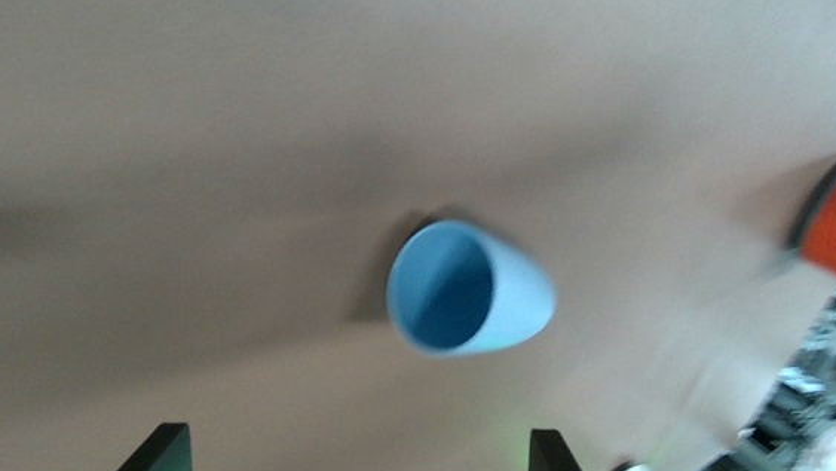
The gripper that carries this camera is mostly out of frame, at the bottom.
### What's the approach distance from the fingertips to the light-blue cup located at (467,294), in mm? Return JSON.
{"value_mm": 235}

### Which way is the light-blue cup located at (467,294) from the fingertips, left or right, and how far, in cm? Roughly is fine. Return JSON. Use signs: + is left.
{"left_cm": -6}

